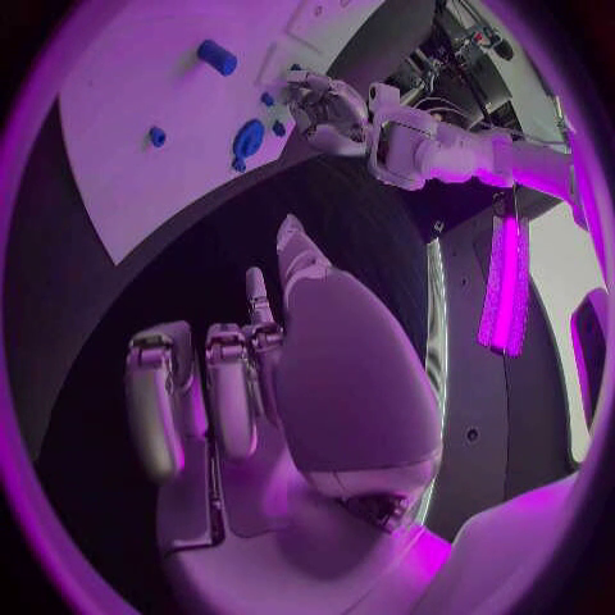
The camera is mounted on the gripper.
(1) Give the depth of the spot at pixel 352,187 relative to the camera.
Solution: 135.6 cm
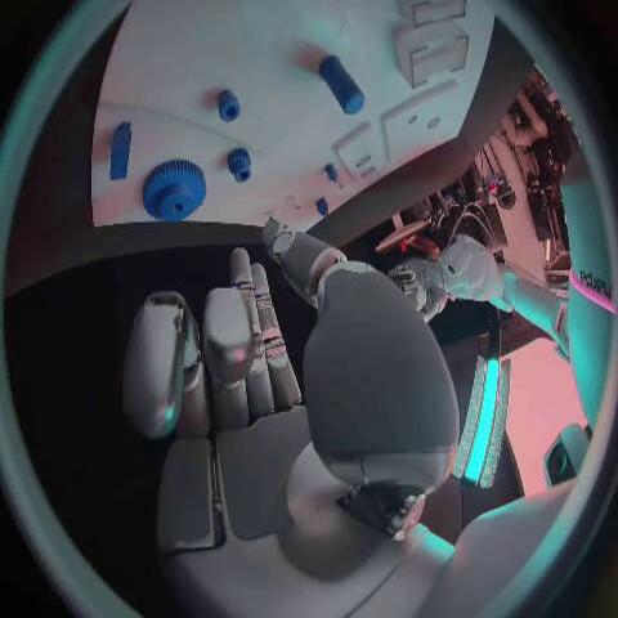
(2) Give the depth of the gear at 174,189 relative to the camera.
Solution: 10.8 cm
